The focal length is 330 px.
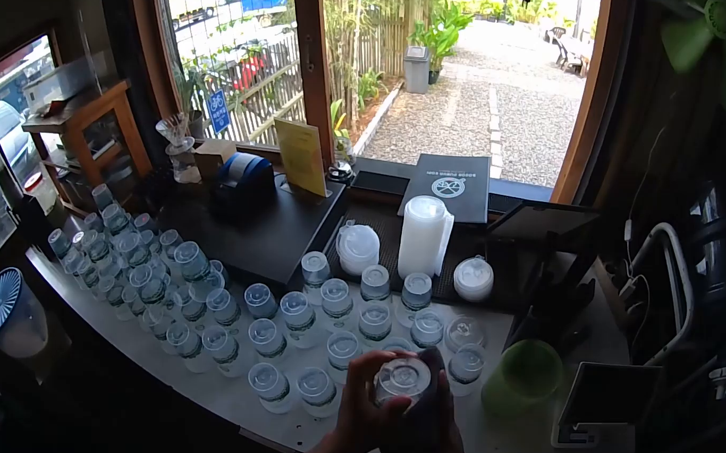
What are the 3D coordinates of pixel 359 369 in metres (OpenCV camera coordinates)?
(-0.005, 0.153, 0.326)

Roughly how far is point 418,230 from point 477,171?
400 millimetres

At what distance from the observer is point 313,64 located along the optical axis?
814 millimetres

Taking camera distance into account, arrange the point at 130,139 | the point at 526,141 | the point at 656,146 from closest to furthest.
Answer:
the point at 656,146 → the point at 130,139 → the point at 526,141

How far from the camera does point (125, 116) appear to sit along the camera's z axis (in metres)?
0.869

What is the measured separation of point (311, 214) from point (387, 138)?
8.926ft

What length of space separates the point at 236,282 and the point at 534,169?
3.172 m

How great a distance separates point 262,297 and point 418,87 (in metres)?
4.449

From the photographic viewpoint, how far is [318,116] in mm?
930

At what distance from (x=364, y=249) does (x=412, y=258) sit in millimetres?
111

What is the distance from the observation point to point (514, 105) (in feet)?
13.525

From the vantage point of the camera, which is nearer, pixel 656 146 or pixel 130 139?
pixel 656 146

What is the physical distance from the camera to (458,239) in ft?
2.752

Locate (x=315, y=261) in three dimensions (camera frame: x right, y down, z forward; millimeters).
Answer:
(-107, 80, 730)

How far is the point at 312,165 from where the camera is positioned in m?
0.837

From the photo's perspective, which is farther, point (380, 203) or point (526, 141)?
point (526, 141)

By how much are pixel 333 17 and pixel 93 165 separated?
257.5 cm

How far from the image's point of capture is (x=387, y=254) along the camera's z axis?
0.846 m

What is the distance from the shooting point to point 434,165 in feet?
3.395

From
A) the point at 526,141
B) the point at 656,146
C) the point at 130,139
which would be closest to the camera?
the point at 656,146

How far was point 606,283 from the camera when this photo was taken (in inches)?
27.54

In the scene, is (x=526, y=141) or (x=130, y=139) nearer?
(x=130, y=139)

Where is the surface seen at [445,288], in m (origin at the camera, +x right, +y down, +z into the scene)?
(0.199, 0.153, 0.773)
